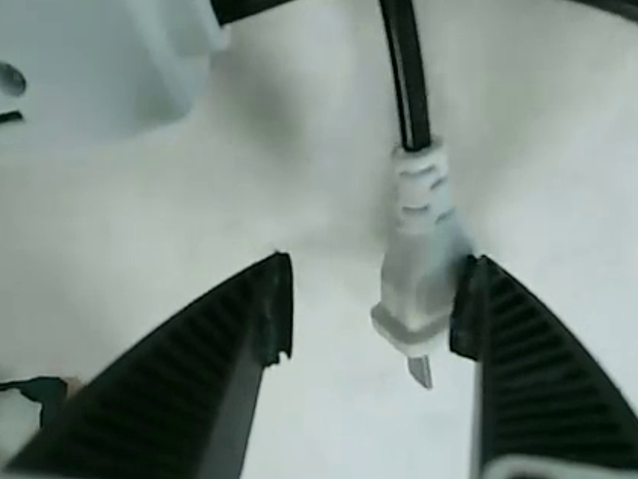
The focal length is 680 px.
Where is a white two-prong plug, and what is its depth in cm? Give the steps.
Pixel: (418, 286)
Opposite edges: (385, 257), (462, 268)
Apparent span = √((462 − 385)² + (268 − 257)²) = 78 px
Physical span ≈ 1.5 cm
Distance = focal length × physical span ÷ apparent span = 680 × 1.5 ÷ 78 = 13.1 cm
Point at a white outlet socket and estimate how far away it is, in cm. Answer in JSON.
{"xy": [43, 41], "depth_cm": 10.3}
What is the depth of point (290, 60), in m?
0.119
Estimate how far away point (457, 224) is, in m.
0.133
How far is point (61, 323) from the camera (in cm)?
17.7
